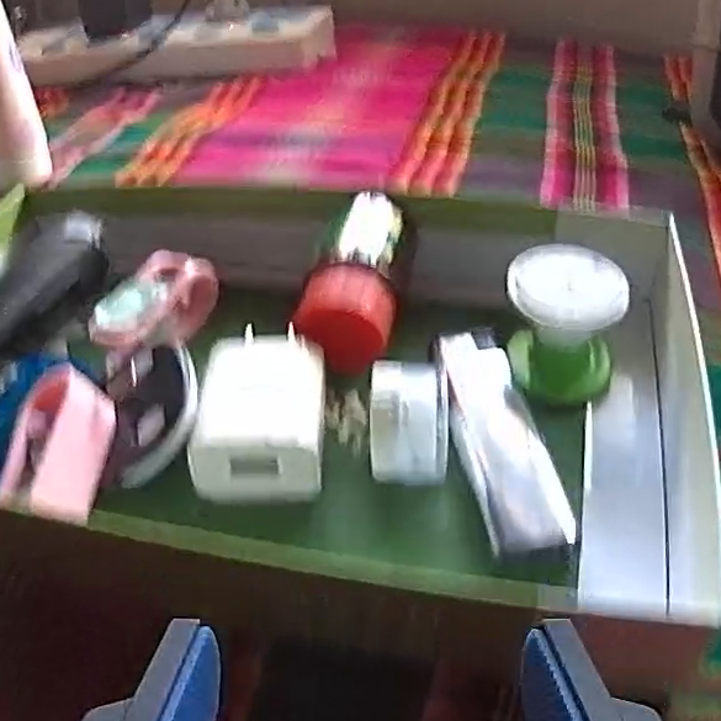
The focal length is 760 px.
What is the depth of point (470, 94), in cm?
39.7
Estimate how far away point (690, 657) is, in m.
0.138
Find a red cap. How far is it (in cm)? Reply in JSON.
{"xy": [344, 312], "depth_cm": 20.7}
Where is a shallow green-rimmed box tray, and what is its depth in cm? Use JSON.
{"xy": [659, 541], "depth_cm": 18.0}
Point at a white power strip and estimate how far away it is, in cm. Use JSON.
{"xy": [290, 35], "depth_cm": 42.0}
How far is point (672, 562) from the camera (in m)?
0.173
